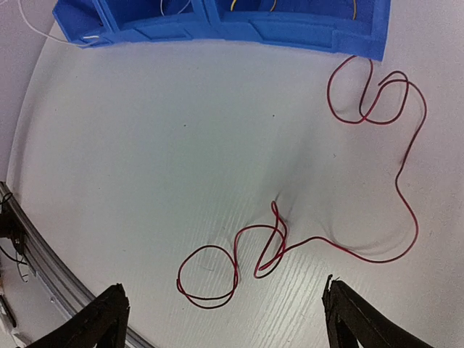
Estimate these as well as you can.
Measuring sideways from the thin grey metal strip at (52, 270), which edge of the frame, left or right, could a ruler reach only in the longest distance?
Right.
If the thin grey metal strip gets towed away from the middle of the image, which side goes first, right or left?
Left.
